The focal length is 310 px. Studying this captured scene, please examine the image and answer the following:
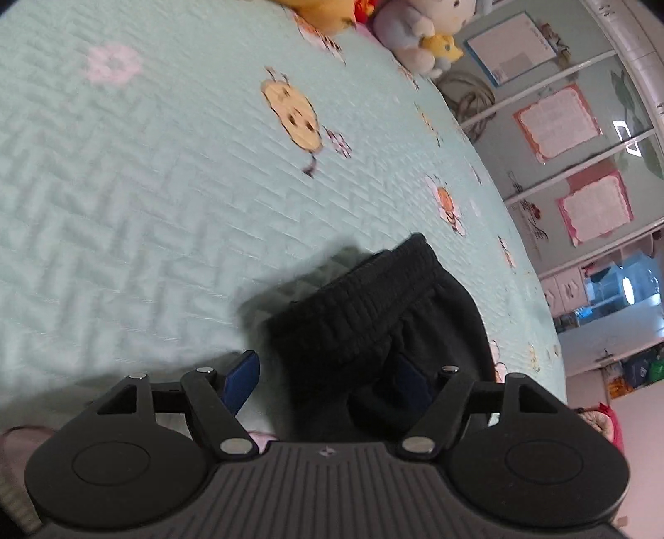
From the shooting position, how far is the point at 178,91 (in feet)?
0.57

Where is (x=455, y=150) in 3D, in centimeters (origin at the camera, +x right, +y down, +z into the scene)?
(39.4, -39.9, 82.1)

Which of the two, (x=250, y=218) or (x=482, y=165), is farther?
(x=482, y=165)

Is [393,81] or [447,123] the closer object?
[393,81]

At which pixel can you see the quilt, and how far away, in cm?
(145, 199), 14.1 cm

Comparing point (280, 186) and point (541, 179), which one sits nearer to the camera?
point (280, 186)

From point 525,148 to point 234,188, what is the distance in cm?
234.1

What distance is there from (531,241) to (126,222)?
2.54 metres

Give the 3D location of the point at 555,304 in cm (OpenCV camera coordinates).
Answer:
(192.1, 19.5, 206.0)

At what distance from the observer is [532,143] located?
5.549ft

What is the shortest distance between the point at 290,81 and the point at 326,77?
0.332 feet

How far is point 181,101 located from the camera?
0.575ft

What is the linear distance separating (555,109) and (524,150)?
0.43 m

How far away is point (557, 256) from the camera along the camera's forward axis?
1917mm

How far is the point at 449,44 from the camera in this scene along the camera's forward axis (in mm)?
811

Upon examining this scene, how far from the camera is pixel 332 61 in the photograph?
1.315ft

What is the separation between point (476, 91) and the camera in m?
1.72

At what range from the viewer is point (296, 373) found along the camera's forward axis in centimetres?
16.1
